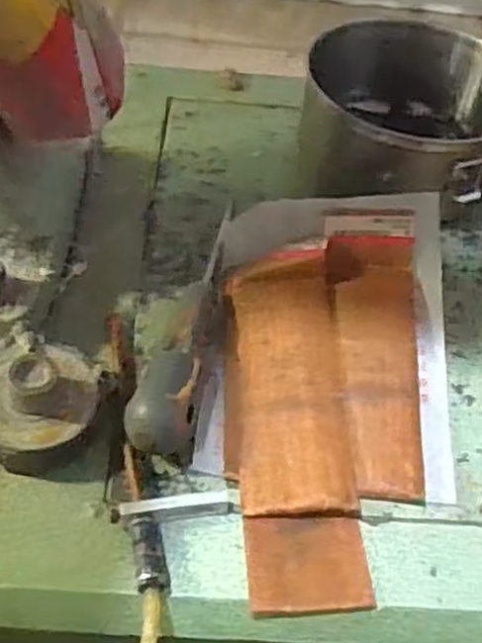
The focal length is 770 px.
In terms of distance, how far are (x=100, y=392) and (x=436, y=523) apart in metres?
0.182

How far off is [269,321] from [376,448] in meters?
0.095

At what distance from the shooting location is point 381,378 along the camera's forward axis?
0.418 m

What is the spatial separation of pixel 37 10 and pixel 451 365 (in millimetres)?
287

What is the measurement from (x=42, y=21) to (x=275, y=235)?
189 millimetres

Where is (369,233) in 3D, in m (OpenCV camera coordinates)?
(0.077, -0.052, 0.459)

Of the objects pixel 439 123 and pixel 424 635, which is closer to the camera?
pixel 424 635

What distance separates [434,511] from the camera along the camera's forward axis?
1.253ft

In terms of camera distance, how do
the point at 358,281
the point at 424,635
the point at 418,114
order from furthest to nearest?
1. the point at 418,114
2. the point at 358,281
3. the point at 424,635

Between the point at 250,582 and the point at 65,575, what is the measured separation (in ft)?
0.273

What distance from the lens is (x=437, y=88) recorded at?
0.600m

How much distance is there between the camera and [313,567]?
0.353 m

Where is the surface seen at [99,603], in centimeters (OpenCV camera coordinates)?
(-6.3, 12.5, 34.3)

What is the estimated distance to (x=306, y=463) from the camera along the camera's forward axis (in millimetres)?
379

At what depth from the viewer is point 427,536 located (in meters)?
0.373

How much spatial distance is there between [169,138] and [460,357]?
27.4 cm

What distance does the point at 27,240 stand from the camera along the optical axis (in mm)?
428

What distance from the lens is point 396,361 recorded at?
0.424 m

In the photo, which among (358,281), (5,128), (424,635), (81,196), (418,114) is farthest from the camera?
(418,114)

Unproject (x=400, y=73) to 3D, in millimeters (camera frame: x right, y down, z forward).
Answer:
(124, -193, 599)

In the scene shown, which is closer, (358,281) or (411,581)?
(411,581)

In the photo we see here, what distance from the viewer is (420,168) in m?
0.488

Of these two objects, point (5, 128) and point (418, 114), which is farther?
point (418, 114)
